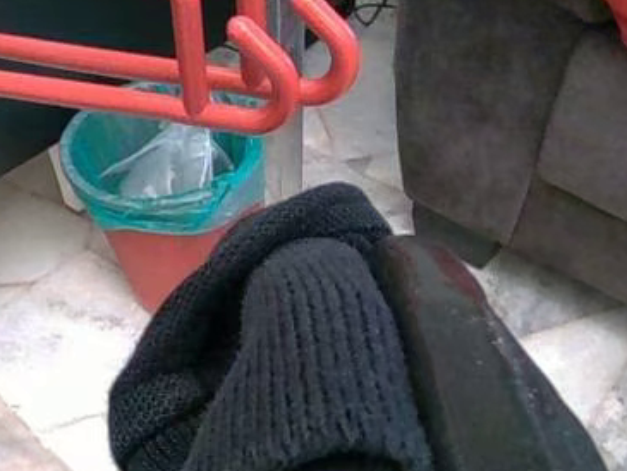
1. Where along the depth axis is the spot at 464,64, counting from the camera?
32.4 inches.
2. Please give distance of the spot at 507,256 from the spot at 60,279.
25.9 inches.
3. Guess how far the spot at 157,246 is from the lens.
32.1 inches.
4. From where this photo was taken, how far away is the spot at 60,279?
39.9 inches.
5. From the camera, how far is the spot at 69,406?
33.8 inches.
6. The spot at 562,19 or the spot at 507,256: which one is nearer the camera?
The spot at 562,19.
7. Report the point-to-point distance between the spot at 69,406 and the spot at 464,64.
24.9 inches.
